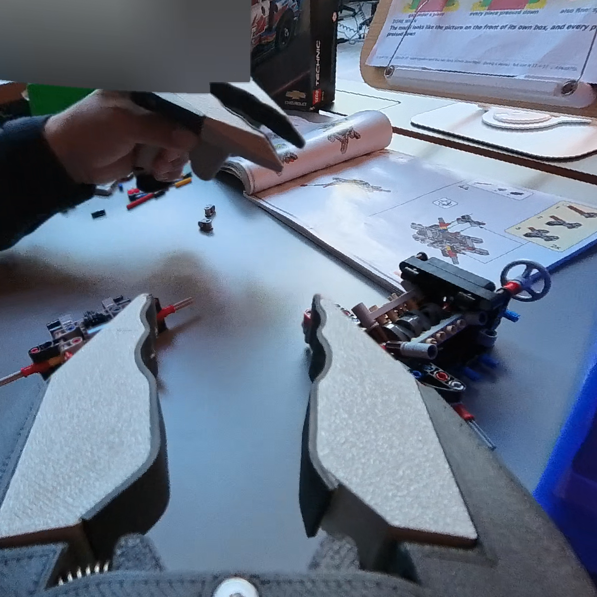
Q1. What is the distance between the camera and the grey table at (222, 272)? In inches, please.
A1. 13in

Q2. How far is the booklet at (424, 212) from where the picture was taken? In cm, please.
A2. 38cm

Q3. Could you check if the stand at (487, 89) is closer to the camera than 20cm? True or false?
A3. false

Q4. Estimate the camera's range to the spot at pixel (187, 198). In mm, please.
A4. 453mm

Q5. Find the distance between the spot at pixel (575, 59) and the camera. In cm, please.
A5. 40cm

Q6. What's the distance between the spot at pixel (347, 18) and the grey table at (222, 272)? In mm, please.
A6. 5111mm

